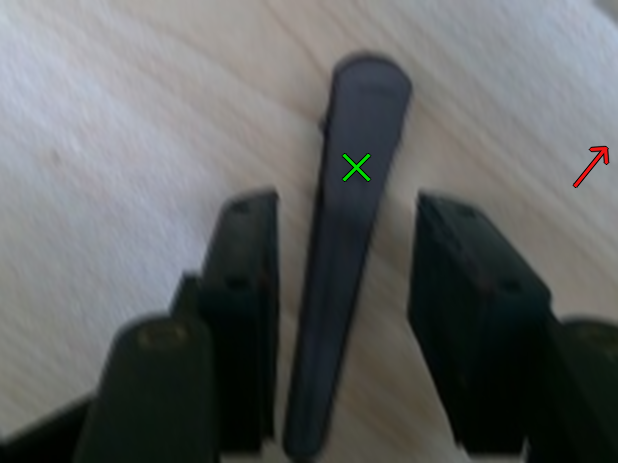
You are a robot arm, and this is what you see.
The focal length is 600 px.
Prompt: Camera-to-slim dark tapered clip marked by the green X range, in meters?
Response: 0.10 meters

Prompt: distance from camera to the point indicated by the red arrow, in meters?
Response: 0.11 meters

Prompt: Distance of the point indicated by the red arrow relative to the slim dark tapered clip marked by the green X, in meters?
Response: 0.05 meters

